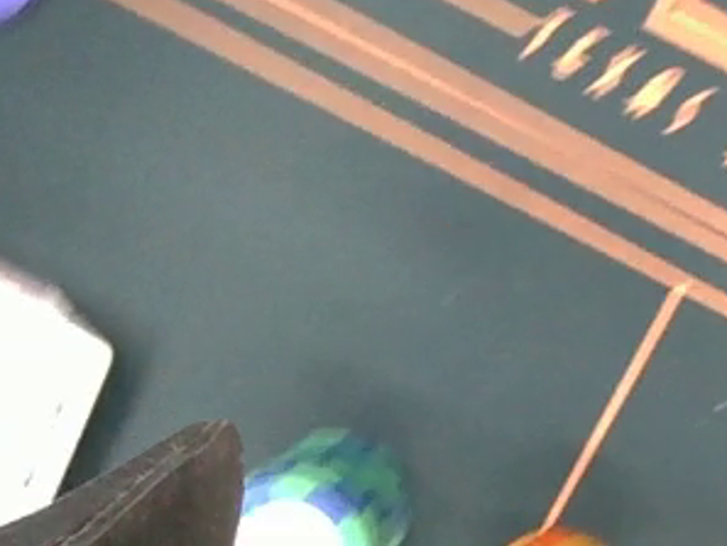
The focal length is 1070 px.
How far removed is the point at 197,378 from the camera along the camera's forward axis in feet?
1.01

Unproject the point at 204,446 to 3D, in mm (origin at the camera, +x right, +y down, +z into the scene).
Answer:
(-19, 22, 136)

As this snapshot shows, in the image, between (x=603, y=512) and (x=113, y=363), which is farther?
(x=113, y=363)

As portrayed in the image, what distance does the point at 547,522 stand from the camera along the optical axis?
0.956 feet

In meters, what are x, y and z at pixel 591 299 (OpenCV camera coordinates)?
(0.062, 0.007, 0.281)

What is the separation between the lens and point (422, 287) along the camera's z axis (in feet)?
0.95

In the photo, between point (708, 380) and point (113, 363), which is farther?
point (113, 363)

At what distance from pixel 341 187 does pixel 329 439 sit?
68mm

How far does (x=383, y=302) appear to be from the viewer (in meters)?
0.29

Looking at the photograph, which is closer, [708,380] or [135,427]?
[708,380]

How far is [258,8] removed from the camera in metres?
0.29

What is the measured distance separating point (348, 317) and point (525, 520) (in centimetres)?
7.5

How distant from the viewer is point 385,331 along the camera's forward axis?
29.4 centimetres

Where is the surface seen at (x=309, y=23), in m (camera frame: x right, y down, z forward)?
(-0.013, -0.065, 0.288)

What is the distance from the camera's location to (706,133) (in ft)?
0.88

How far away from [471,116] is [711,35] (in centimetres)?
6.6

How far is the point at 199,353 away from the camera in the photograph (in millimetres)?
306

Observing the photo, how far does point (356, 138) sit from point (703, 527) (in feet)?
0.47

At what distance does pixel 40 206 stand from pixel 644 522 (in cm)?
18.9

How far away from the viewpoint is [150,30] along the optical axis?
298 millimetres
